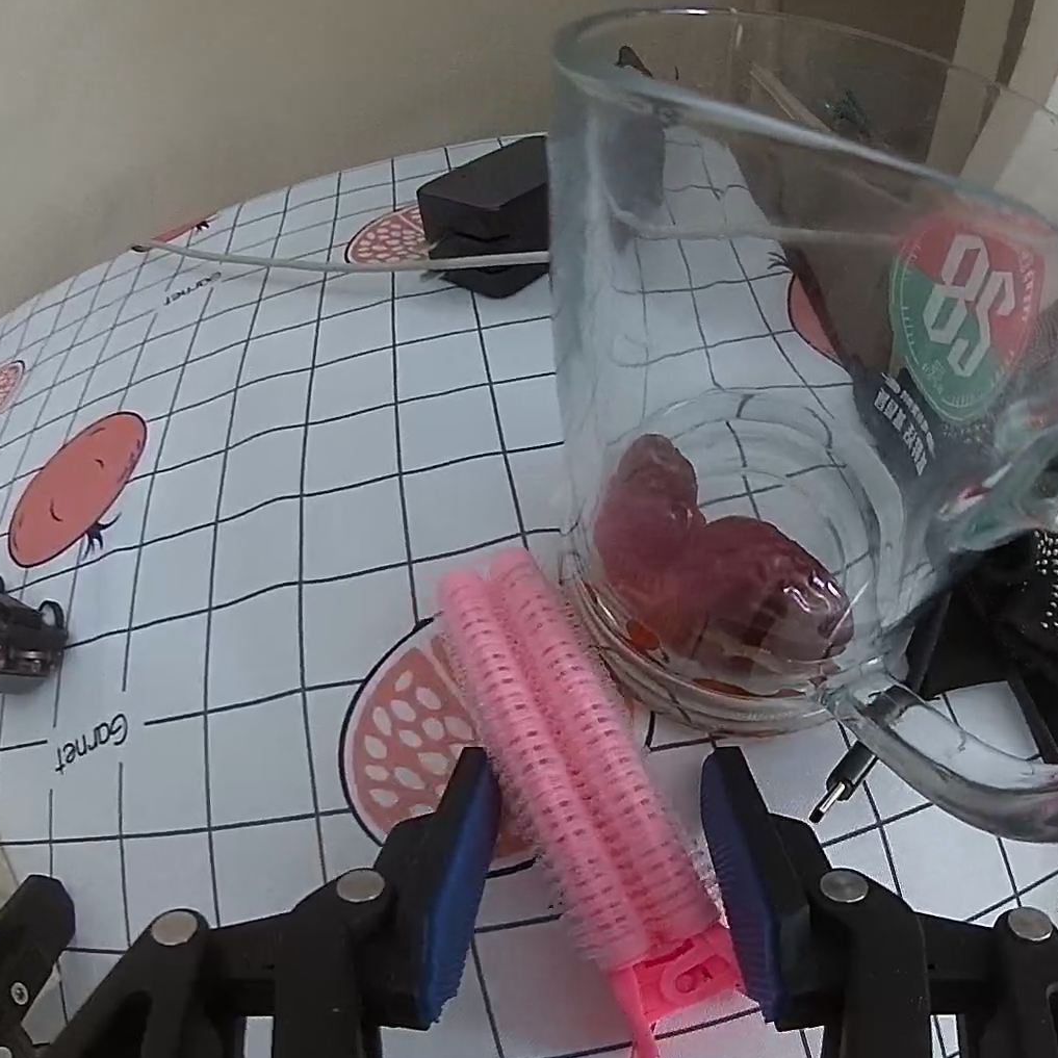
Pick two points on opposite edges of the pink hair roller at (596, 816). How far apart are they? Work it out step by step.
True size ~ 2.4 cm
Opposite edges: (533, 843), (656, 791)
Apparent size = sqrt((656 - 533)**2 + (843 - 791)**2) = 134 px
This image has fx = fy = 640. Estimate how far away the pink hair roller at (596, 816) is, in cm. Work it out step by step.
Depth = focal length * true size / apparent size = 640 * 2.4 / 134 = 11.5 cm
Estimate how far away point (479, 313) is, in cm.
20.1
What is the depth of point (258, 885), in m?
0.115
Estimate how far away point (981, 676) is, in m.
0.132
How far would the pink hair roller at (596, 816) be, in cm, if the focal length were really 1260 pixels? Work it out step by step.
Depth = focal length * true size / apparent size = 1260 * 2.4 / 134 = 22.6 cm
